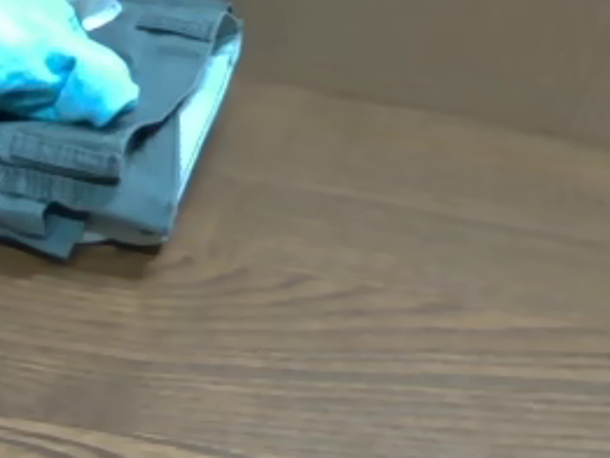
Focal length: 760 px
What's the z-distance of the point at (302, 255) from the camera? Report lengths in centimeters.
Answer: 41.9 cm
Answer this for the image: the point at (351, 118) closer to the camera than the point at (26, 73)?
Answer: no
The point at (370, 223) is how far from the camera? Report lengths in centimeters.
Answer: 46.1 cm
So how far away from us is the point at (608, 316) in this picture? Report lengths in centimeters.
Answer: 42.7 cm
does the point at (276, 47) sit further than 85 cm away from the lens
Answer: no
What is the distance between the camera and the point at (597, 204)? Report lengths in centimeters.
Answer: 53.5 cm
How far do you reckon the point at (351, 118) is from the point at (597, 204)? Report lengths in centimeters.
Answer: 18.9 cm
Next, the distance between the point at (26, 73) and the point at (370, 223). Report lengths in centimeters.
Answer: 21.9 cm
